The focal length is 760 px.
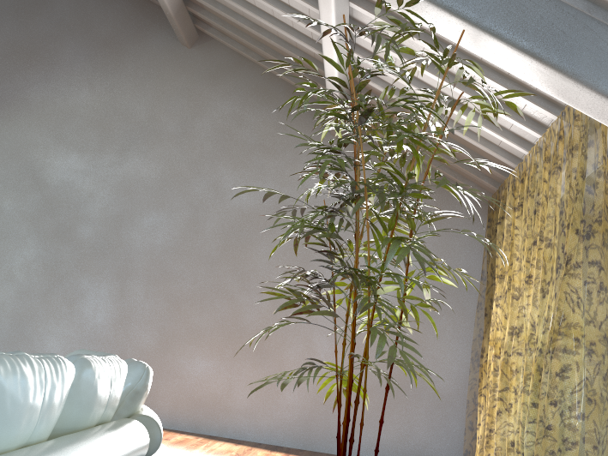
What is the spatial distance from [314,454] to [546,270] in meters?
13.4

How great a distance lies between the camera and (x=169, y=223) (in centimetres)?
806

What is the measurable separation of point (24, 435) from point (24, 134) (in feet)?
24.9

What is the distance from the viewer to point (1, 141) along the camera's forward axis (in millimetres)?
8350

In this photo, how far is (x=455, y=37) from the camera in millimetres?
3723

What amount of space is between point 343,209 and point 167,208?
502cm

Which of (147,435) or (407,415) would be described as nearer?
(147,435)

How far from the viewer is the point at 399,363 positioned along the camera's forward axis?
3125 mm

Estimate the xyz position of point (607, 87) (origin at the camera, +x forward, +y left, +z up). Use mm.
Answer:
(3408, -1333, 618)

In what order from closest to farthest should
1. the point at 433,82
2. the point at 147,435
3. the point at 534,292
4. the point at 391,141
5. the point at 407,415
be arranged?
the point at 147,435
the point at 391,141
the point at 433,82
the point at 407,415
the point at 534,292

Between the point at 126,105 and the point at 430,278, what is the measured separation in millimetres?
5557

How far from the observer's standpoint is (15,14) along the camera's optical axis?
862 centimetres

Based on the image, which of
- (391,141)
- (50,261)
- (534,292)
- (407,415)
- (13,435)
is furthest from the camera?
(534,292)

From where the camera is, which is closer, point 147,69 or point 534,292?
point 147,69

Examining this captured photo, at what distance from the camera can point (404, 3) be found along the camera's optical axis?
12.2 feet

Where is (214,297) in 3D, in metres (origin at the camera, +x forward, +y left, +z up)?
(7.89, 0.93, -0.72)

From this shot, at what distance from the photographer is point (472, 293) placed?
305 inches

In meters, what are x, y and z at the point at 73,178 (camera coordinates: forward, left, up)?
(8.22, 2.54, 0.54)

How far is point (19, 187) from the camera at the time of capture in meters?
8.24

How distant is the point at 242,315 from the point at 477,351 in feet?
35.2

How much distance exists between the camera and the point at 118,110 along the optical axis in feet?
27.3

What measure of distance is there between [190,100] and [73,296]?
8.09 ft
